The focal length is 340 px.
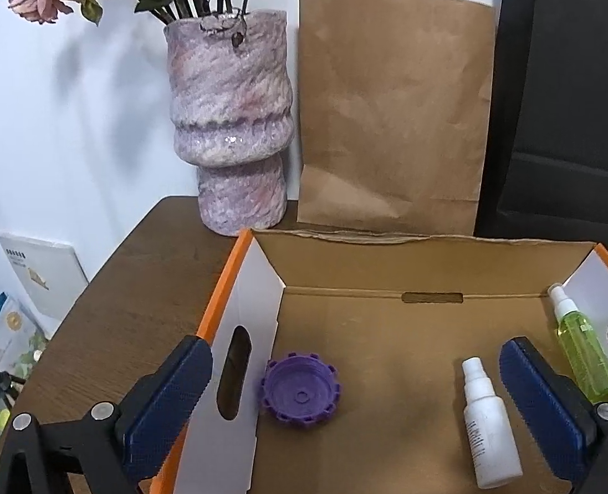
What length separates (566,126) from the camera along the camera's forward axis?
0.235 meters

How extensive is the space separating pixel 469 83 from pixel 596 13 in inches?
6.21

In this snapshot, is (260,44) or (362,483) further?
(260,44)

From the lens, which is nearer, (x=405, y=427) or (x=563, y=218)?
(x=405, y=427)

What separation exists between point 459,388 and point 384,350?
0.066m

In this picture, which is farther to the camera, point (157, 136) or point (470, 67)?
point (157, 136)

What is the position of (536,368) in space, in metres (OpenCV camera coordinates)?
(0.062, 0.035, 0.074)

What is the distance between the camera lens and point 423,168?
1.082 ft

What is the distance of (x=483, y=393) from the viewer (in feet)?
0.616

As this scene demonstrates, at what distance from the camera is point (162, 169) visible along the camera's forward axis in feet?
1.584

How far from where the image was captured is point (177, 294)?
31.7 cm

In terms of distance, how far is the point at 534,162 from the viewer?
26.4 cm

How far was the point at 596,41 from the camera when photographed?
17.9cm

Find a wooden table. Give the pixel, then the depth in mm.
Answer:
[136, 264], 356 mm

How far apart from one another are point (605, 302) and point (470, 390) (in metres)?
0.161

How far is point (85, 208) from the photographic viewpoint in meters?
0.570

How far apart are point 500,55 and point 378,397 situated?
33.6 centimetres

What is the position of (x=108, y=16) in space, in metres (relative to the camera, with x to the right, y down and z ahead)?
(-0.299, -0.322, 0.349)
